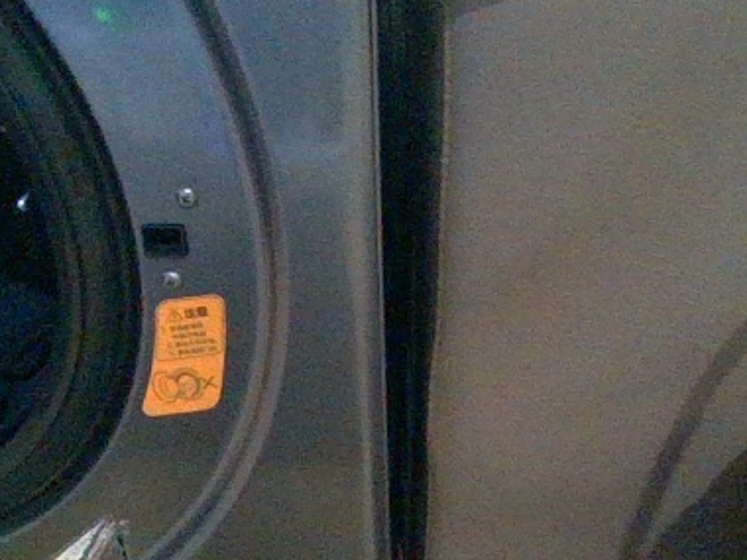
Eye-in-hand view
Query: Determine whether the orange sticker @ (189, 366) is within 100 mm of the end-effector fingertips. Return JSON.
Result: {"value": false}
